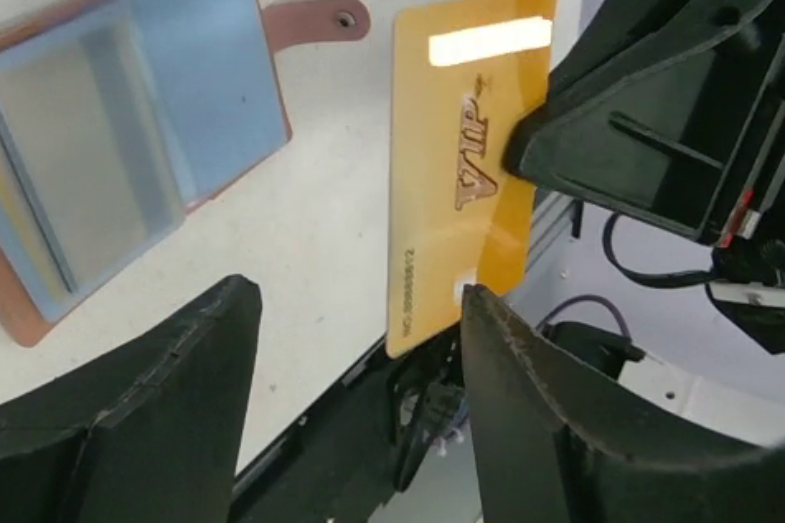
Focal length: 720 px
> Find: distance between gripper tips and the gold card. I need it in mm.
About 62 millimeters
